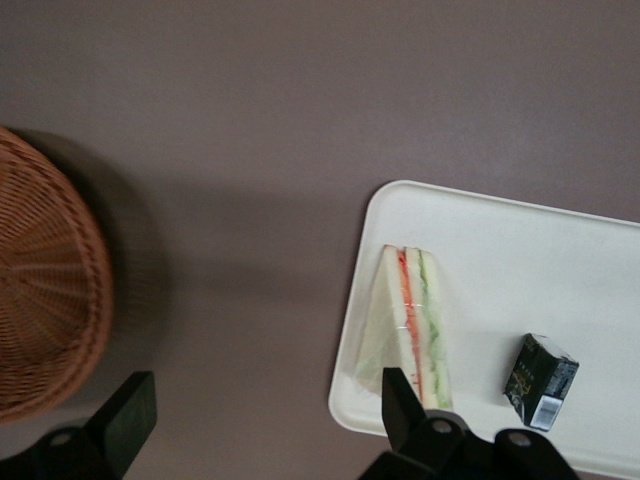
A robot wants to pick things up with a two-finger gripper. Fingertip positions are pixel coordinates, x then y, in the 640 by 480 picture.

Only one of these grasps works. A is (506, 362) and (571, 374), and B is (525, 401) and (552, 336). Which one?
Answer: A

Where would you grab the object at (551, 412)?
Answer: [[512, 412], [552, 338]]

